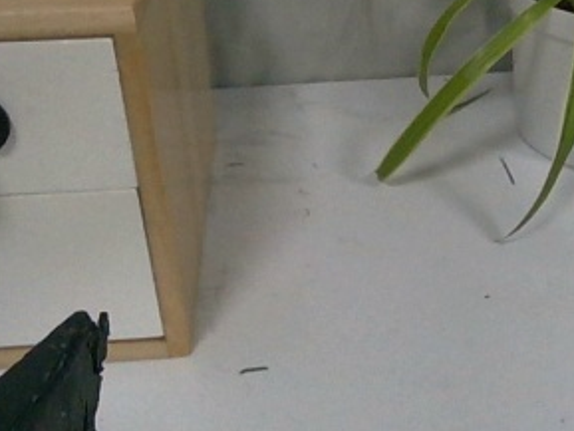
### How much extra depth does the spot at x=324, y=130 have over the spot at x=143, y=175?
Roughly 257 millimetres

### Need the farther of the spot at x=217, y=173 and the spot at x=324, y=370 from the camera.
The spot at x=217, y=173

### How far back from the lens is the spot at x=171, y=283?
Roughly 433 millimetres

### Find the distance between the spot at x=324, y=370 and the spot at x=324, y=130.
Roughly 252 millimetres

### What is the depth value of the spot at x=20, y=12?
Roughly 342 millimetres

